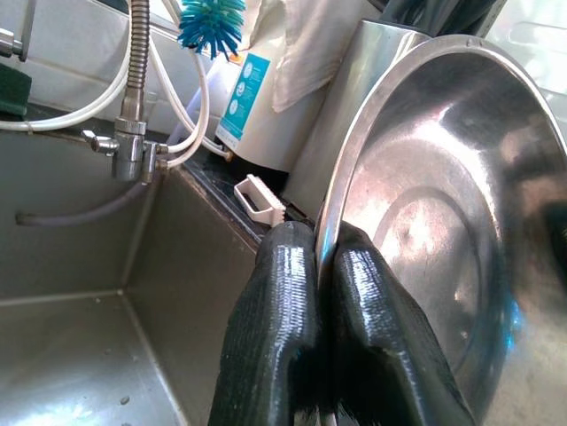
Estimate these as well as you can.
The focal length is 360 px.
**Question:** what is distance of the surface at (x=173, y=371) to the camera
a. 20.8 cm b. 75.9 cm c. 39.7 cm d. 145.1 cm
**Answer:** c. 39.7 cm

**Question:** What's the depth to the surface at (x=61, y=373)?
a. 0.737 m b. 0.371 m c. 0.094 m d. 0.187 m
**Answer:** b. 0.371 m

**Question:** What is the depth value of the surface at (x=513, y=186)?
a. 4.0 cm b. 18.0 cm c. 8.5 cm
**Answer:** b. 18.0 cm

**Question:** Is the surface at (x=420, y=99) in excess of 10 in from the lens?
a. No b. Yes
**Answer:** a. No

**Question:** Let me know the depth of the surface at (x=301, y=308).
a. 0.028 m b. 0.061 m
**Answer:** b. 0.061 m

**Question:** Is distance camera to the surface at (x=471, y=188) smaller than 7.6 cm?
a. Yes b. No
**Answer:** b. No

